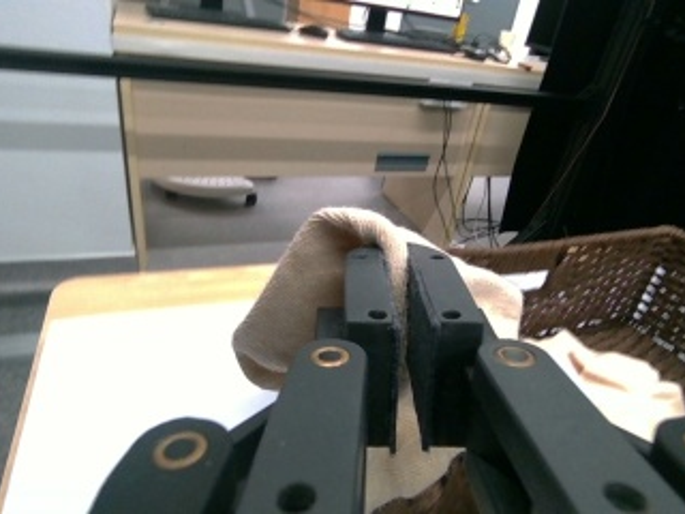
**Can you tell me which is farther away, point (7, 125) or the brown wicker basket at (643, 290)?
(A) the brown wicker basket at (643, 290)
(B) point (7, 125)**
(B)

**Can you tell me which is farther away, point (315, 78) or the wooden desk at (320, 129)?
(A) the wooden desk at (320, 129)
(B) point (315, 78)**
(A)

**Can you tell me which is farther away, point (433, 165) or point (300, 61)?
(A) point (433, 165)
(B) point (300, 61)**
(A)

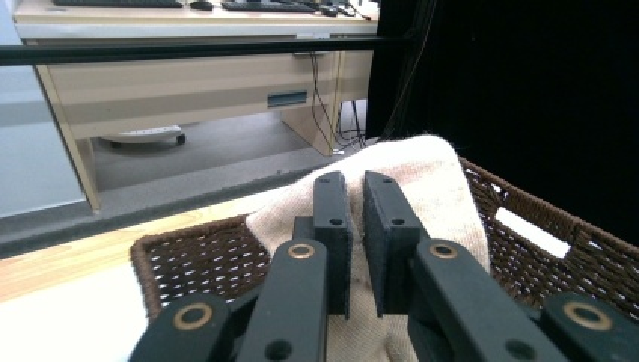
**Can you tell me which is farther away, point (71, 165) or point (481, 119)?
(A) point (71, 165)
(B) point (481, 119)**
(B)

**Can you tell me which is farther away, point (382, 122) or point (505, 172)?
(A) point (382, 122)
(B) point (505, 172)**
(A)

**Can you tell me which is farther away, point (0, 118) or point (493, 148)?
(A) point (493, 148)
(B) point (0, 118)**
(A)

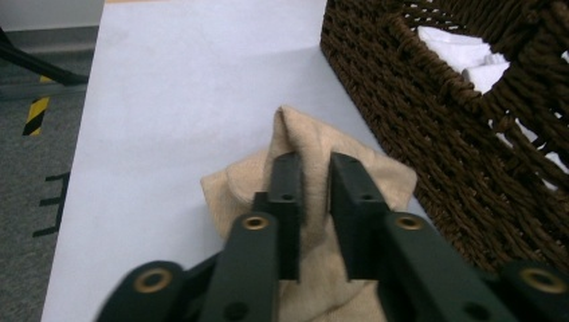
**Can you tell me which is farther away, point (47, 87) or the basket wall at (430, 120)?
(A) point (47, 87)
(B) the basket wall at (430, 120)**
(A)

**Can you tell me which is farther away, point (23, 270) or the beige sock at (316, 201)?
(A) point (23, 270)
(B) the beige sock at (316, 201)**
(A)

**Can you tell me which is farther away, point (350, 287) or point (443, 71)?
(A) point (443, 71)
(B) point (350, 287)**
(A)

